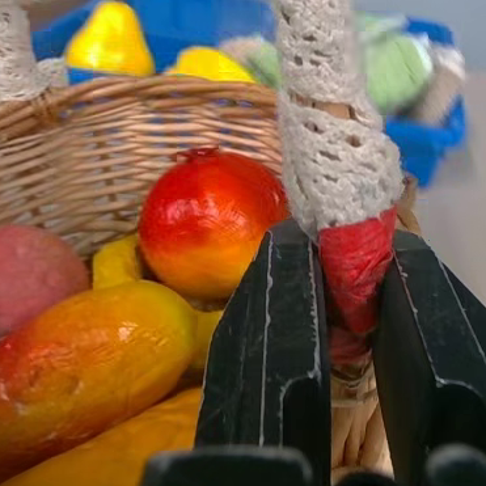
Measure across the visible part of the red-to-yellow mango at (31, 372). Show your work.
True size ≈ 4.3 cm
Opposite edges: (10, 332), (71, 447)
Apparent size = √((71 - 10)² + (447 - 332)²) = 130 px
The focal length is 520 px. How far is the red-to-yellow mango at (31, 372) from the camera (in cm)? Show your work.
Distance = focal length · true size / apparent size = 520 · 4.3 / 130 = 17.2 cm
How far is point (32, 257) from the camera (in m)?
0.213
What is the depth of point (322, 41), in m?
0.073
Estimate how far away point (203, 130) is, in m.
0.264
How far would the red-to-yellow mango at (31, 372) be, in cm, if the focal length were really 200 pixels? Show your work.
Distance = focal length · true size / apparent size = 200 · 4.3 / 130 = 6.6 cm
